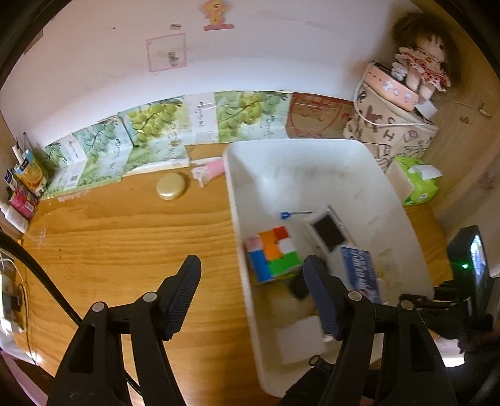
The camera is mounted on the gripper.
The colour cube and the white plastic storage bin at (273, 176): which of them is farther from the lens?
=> The white plastic storage bin.
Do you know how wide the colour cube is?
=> 53 mm.
